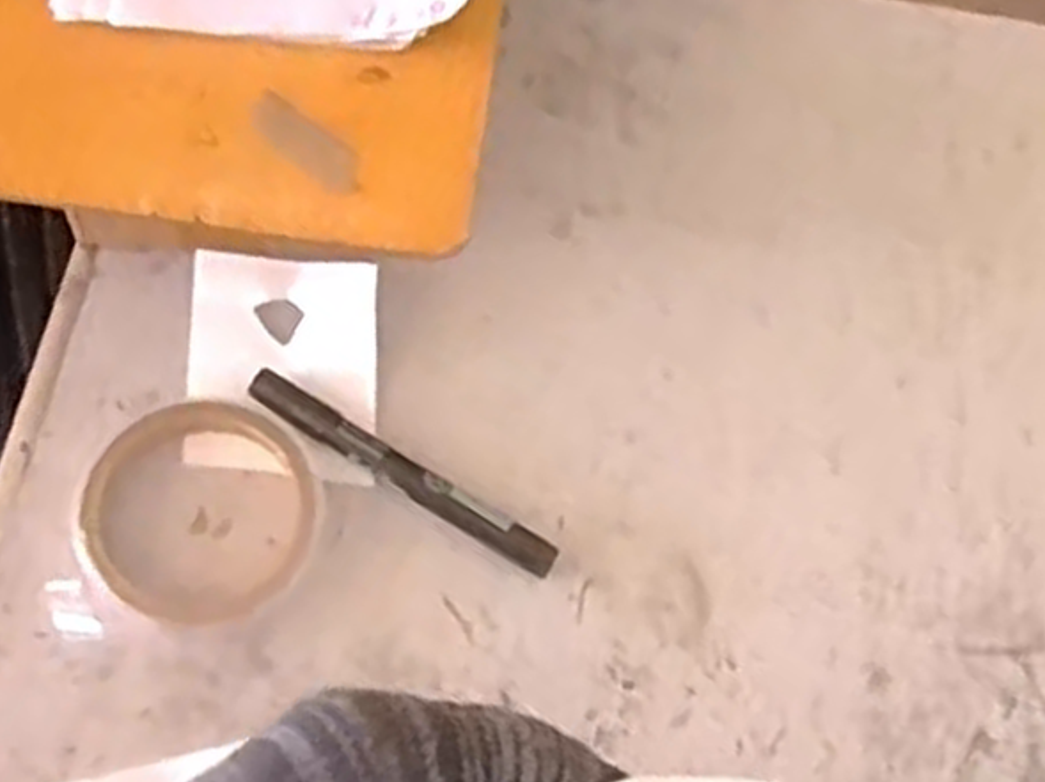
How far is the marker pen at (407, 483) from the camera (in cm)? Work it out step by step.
Opposite edges: (253, 381), (554, 567)
Real size parallel to the image plane ≈ 14.3 cm
Size in the image = sqrt((554 - 253)^2 + (567 - 381)^2) = 354 px
Focal length ≈ 1370 px
Distance from the camera = focal length * real size / size in the image = 1370 * 14.3 / 354 = 55.3 cm
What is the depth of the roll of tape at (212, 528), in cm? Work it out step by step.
Opposite edges: (74, 516), (318, 516)
Real size parallel to the image plane ≈ 9.5 cm
Size in the image = 318 - 74 = 244 px
Distance from the camera = focal length * real size / size in the image = 1370 * 9.5 / 244 = 53.3 cm
